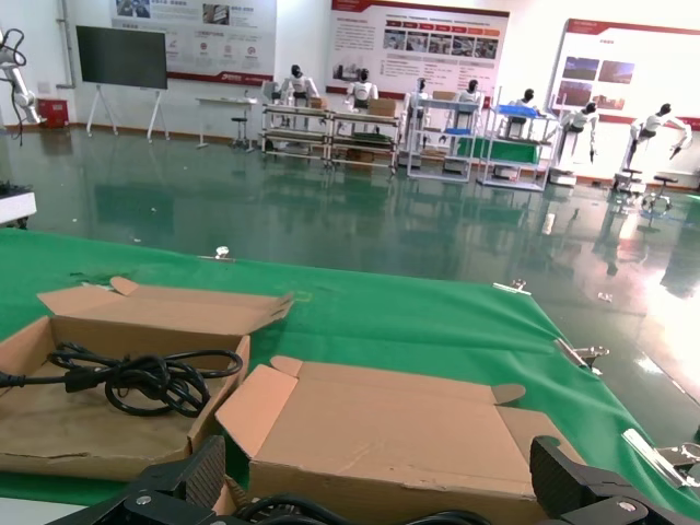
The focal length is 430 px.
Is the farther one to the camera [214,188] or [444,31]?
[444,31]

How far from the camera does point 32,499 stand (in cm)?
32.7

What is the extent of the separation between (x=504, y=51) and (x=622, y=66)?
1516 mm

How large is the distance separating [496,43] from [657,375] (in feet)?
16.383

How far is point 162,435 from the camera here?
0.403 m

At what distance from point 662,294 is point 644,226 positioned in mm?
2030

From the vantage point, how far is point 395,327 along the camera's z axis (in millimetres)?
659

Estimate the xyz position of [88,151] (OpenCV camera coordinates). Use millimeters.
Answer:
(-3253, -1403, 5224)

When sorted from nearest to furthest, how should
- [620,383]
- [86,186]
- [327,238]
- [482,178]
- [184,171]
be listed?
[620,383] → [327,238] → [86,186] → [184,171] → [482,178]

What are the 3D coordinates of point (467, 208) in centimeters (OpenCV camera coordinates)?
(123.2, -60.9, 458.3)

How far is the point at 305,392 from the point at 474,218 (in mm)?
4105

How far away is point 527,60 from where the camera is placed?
5.655 meters

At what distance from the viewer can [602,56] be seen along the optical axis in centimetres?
550.9

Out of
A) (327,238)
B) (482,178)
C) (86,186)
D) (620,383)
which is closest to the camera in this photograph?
(620,383)

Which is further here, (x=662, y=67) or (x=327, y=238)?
(x=662, y=67)

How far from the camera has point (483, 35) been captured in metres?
5.594

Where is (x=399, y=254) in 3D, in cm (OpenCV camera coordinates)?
(35.7, -8.3, 323.6)

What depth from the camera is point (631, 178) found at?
18.732ft

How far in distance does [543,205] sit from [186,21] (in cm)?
512.8

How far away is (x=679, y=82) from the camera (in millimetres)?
5450

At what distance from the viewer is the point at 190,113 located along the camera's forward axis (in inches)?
238.07

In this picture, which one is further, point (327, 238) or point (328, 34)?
point (328, 34)

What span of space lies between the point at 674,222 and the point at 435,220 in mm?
3004
